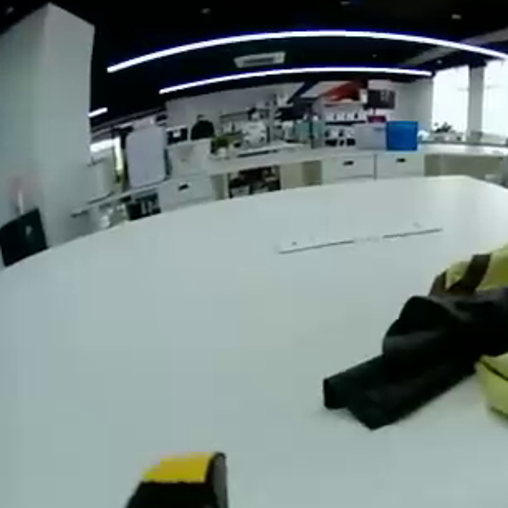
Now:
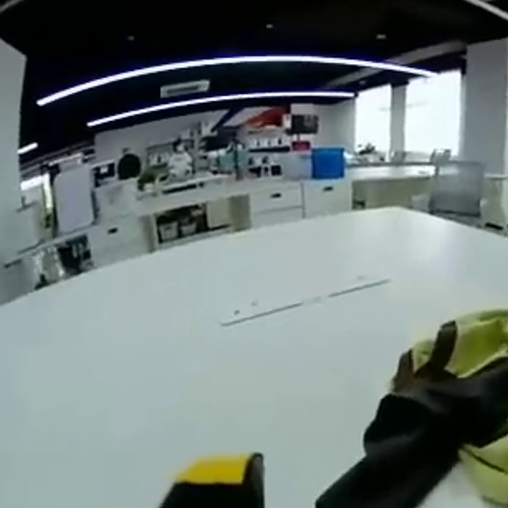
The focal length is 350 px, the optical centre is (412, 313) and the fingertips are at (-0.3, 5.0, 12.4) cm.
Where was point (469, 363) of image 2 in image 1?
[498, 283]
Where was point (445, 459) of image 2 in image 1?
[461, 367]
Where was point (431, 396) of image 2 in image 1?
[456, 306]
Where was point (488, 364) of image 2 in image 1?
out of view
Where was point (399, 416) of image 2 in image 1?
[421, 315]
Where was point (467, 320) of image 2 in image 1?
[503, 249]
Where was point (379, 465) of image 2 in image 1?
[394, 354]
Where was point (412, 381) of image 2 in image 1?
[443, 296]
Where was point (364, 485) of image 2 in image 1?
[376, 373]
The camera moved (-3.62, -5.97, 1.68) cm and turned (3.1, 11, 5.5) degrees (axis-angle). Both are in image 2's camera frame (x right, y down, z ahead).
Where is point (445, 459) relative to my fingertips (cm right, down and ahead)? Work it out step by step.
Same point in image 1: (461, 367)
Lens distortion: too large to triangulate
Depth ≈ 26.4 cm
Right of the camera ≈ 2.7 cm
Down from the camera ≈ 11.7 cm
Offset = (right, down, depth) - fingertips = (2.7, 11.7, 26.4) - (-0.3, 5.0, 12.4) = (3.0, 6.7, 14.0) cm
Is that point where the fingertips would close? no
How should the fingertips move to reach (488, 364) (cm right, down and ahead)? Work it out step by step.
Same point in image 1: out of view, so can't triangulate
Depth ≈ 29.9 cm
Right of the camera ≈ 6.7 cm
Down from the camera ≈ 4.5 cm
Offset = (right, down, depth) - fingertips = (6.7, 4.5, 29.9) - (-0.3, 5.0, 12.4) = (7.0, -0.5, 17.5) cm
Is that point where the fingertips would close? no
